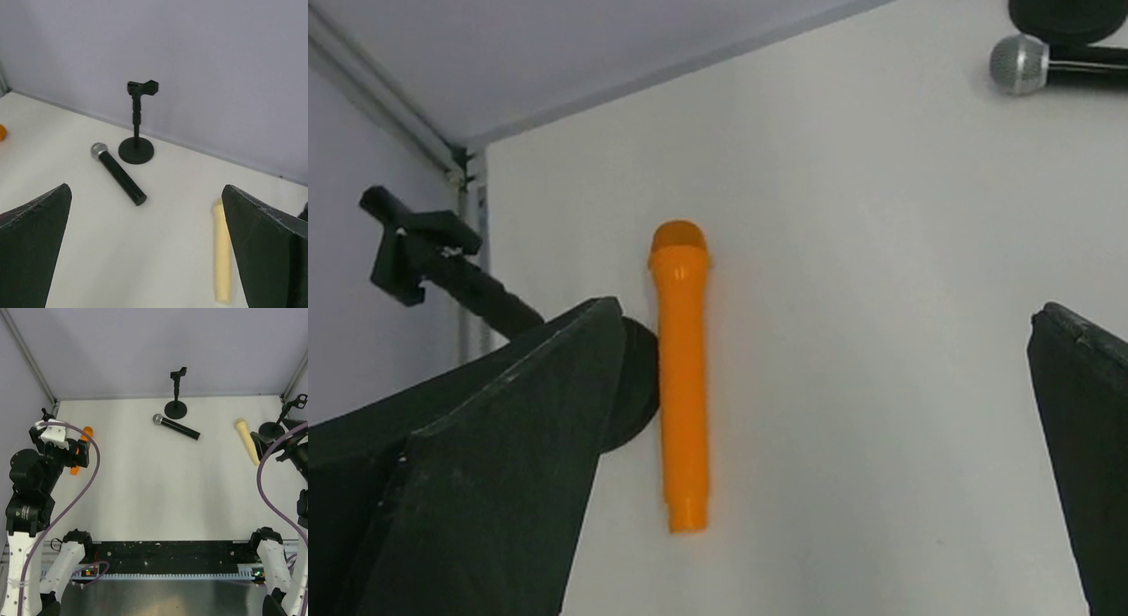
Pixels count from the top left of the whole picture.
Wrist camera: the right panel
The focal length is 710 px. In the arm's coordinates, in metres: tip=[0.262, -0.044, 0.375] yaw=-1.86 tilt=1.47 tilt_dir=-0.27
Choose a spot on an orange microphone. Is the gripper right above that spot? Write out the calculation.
Orange microphone: at (678, 374)
Going straight down, the gripper lands at: (930, 576)
Gap right in the picture ≈ -0.167 m
Gap up in the picture ≈ 0.129 m
Picture right, in the arm's axes = (cos(yaw), sin(yaw)) = (cos(-1.86), sin(-1.86)) = (-0.285, -0.958)
Picture up, in the arm's axes = (-sin(yaw), cos(yaw)) = (0.958, -0.285)
Move = gap right × picture right + gap up × picture up = -0.167 × (-0.285, -0.958) + 0.129 × (0.958, -0.285) = (0.171, 0.123) m
Target = tip + move = (0.262, -0.044) + (0.171, 0.123) = (0.433, 0.079) m
Length of the move = √(0.171² + 0.123²) = 0.211 m
Lined up (within 0.02 m)? 0.211 ≥ 0.02, so no
